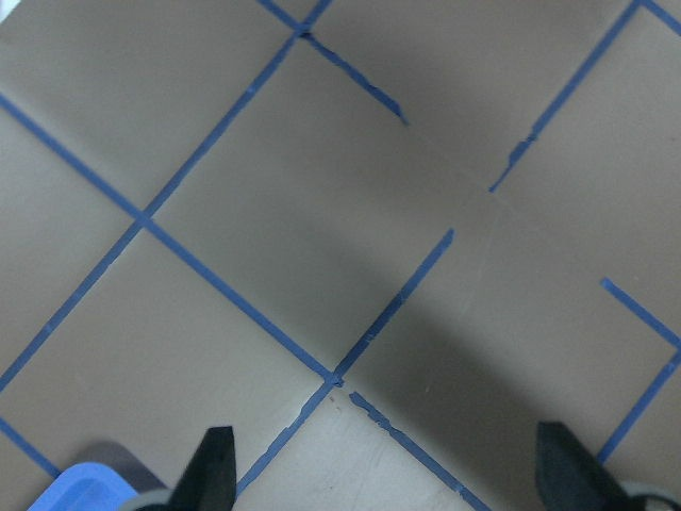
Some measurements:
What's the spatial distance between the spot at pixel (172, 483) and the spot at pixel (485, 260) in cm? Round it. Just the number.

37

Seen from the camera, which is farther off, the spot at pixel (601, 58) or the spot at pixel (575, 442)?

spot at pixel (601, 58)

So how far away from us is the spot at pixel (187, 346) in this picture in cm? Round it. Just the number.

48

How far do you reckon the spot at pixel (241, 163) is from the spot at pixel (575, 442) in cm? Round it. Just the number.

41

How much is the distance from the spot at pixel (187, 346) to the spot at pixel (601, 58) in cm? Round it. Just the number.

49

